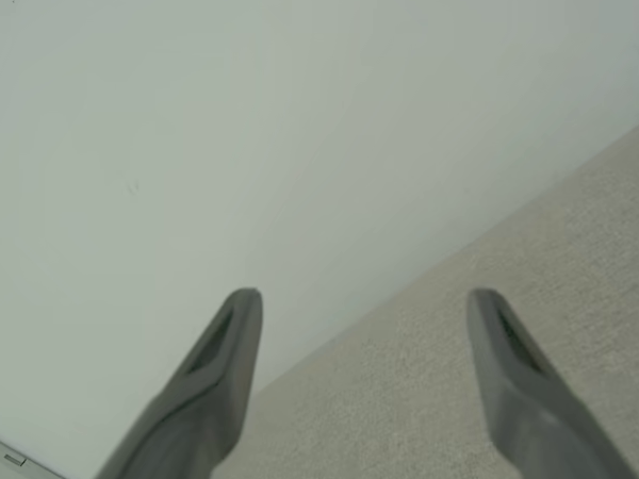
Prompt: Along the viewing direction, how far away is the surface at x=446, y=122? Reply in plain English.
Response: About 600 mm from the camera.

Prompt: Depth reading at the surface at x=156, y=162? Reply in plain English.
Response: The camera is 687 mm from the surface at x=156, y=162.

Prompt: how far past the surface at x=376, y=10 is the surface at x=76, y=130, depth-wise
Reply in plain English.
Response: 126 mm farther.

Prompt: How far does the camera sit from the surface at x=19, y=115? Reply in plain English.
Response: Approximately 689 mm.

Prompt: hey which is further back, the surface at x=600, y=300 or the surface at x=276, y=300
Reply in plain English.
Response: Probably the surface at x=276, y=300.

